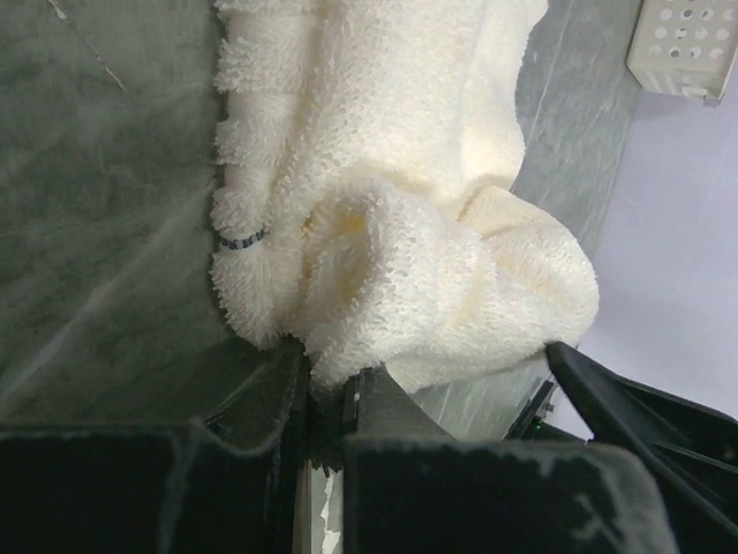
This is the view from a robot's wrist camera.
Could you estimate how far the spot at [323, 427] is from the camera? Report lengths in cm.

10.3 centimeters.

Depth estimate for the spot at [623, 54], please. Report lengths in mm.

459 millimeters.

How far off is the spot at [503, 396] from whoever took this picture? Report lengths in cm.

44.9 centimeters.

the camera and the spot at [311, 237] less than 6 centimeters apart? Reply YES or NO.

NO.

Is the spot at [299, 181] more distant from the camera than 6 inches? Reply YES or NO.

NO.

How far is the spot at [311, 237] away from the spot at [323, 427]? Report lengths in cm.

4.4 centimeters.

